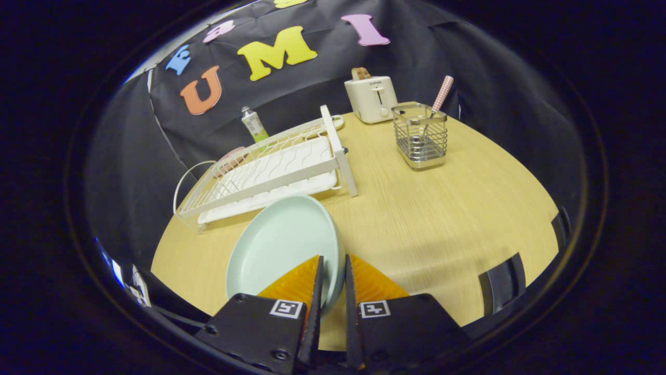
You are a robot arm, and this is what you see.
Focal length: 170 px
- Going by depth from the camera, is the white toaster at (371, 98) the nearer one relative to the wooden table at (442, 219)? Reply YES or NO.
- NO
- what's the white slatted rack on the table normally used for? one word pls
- Drying
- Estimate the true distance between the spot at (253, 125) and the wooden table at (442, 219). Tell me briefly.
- About 611 millimeters.
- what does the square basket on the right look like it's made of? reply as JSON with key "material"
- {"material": "metal"}
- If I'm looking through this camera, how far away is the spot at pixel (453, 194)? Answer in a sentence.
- It's roughly 201 millimeters from the lens.
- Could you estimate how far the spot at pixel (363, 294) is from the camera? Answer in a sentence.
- I'd estimate 80 millimeters.
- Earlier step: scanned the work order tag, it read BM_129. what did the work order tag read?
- BM_129
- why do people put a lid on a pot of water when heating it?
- So it boils faster
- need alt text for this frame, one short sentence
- A two-jaw gripper reaches toward a pale green plate on a table with kitchen items.
